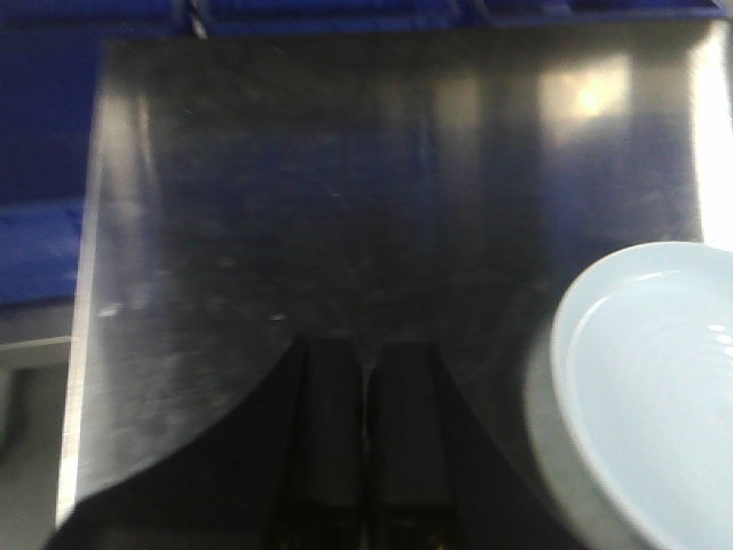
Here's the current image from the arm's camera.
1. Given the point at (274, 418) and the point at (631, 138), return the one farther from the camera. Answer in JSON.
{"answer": "point at (631, 138)"}
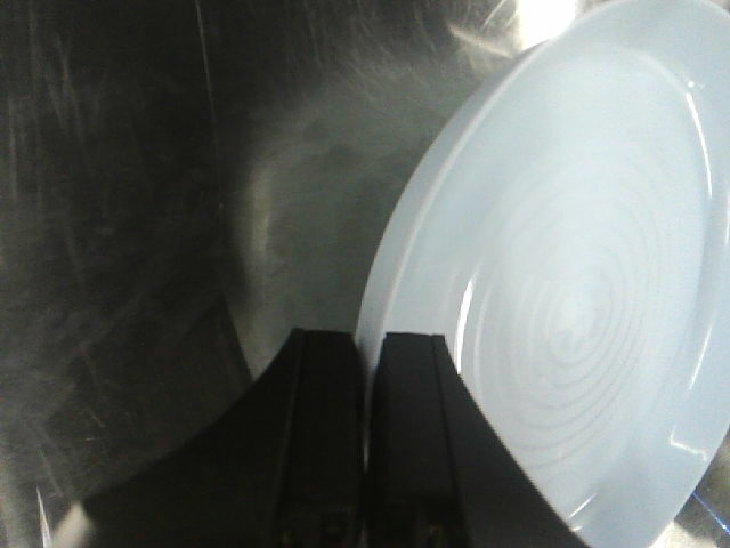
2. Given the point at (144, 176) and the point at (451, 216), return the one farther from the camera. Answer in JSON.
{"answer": "point at (144, 176)"}
